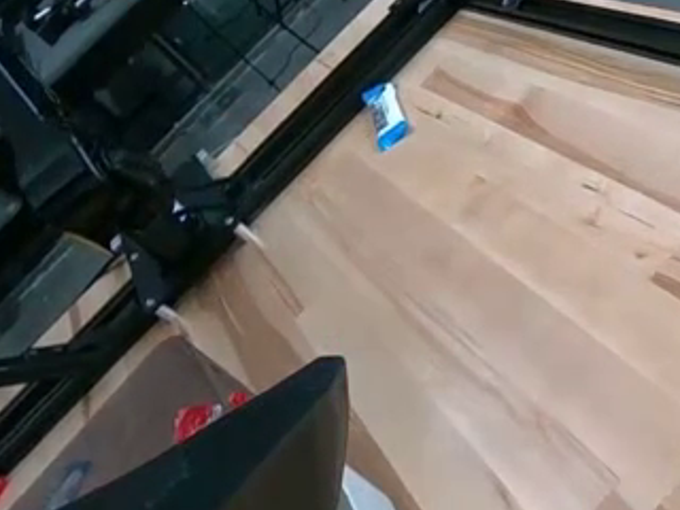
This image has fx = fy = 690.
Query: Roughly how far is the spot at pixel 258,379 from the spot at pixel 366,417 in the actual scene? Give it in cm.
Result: 13.0 cm.
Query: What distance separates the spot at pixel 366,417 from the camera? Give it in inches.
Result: 17.4 in.
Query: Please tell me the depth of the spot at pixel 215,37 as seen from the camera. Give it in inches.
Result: 145.3 in.
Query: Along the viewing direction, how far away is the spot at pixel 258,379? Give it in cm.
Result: 54.7 cm.
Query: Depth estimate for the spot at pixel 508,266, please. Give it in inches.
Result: 17.2 in.
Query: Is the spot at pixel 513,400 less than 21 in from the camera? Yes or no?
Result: Yes.
